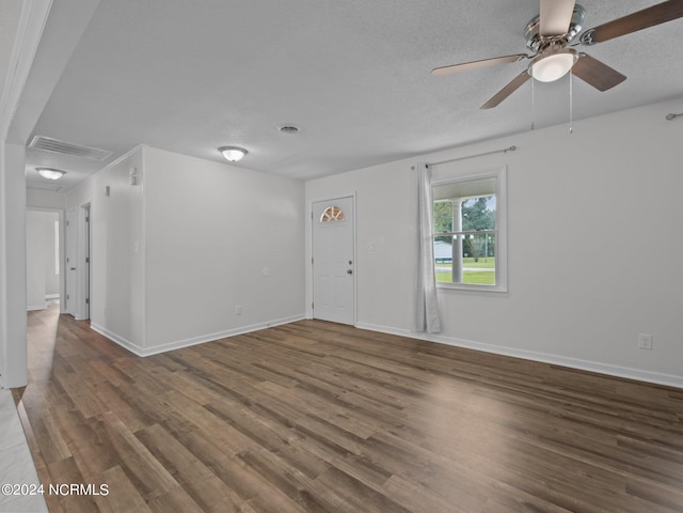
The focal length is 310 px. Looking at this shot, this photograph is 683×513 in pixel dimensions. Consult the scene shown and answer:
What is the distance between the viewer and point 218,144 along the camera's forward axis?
12.8ft

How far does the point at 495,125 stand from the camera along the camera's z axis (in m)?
3.41

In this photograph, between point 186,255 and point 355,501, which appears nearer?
point 355,501

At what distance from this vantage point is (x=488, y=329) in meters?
3.90

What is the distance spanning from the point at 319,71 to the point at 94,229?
16.5ft

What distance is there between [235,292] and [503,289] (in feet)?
12.4

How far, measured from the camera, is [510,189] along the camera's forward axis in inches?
148

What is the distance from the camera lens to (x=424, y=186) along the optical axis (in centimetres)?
433

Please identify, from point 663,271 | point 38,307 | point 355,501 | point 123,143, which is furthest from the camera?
point 38,307

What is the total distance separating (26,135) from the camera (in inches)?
113

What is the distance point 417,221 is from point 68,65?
3.84 metres

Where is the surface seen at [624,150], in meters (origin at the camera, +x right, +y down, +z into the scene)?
(2.85, -1.07, 3.10)

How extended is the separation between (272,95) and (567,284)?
360 cm

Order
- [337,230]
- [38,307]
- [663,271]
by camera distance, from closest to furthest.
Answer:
1. [663,271]
2. [337,230]
3. [38,307]

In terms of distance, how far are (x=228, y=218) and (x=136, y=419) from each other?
9.93ft

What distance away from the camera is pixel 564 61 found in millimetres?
1748

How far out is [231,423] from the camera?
90.4 inches

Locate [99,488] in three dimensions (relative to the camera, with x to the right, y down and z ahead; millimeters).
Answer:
(-1299, 1247, 1656)

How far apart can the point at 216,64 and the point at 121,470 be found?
2698 millimetres

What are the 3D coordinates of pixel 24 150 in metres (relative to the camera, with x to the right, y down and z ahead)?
(-3.14, -1.05, 3.04)

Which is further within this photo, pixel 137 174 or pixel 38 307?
pixel 38 307

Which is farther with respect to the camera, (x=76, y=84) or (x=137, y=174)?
(x=137, y=174)

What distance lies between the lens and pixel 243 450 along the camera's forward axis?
1989 millimetres
